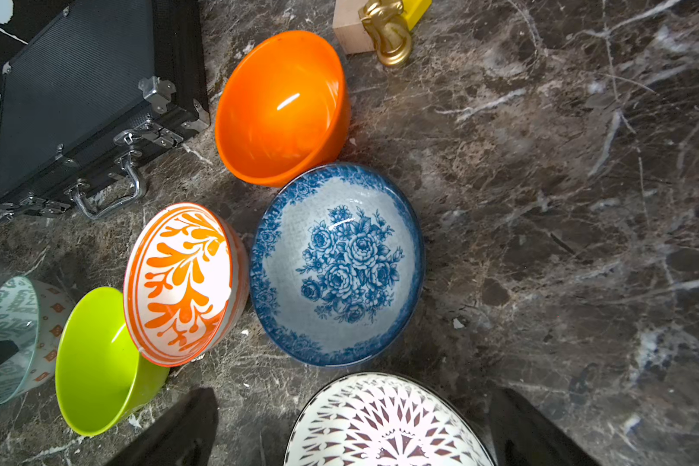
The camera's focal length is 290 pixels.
Q1. The gripper must shift which way to line up with the plain orange bowl located at column 279, row 107, left or right? Use a full sentence.
A1. With respect to the fingers, the plain orange bowl located at column 279, row 107 is located on the left.

Q2. Tell me if the tool tip is pointed at the dotted bowl located at column 386, row 434 with no more than 45 mm of miss. Reply YES or NO.
A2. NO

Q3. how far are the fingertips from the tan block? Reply in plain English.
A3. Straight-line range from the fingertips to the tan block: 254 mm.

Q4. After a 25 mm push forward along its pointing axis, is the end effector still shy of the dotted bowl located at column 386, row 434? Reply YES or NO.
A4. YES

Q5. What's the along-axis gap between the gripper tips and the plain orange bowl located at column 279, row 107? Use a full sentence.
A5. Depth-wise, along the approach, the plain orange bowl located at column 279, row 107 lies in front of the fingers by 206 mm.

Q6. Determine the vertical component, in the gripper camera image, of the plain orange bowl located at column 279, row 107's offset from the gripper's pointing line. Use a full sentence.
A6. In the end effector frame, the vertical misalignment between the approach axis and the plain orange bowl located at column 279, row 107 is 67 mm up.

Q7. How far ahead of the fingertips, in the direction they point, is the blue rose bowl located at column 338, row 263? Use a full sentence.
A7. In the pointing direction, the distance still to close between the jaws and the blue rose bowl located at column 338, row 263 is 129 mm.

Q8. Determine whether the gripper is lined up with the blue rose bowl located at column 338, row 263 to a tolerance of 20 mm. Reply YES or NO.
A8. NO

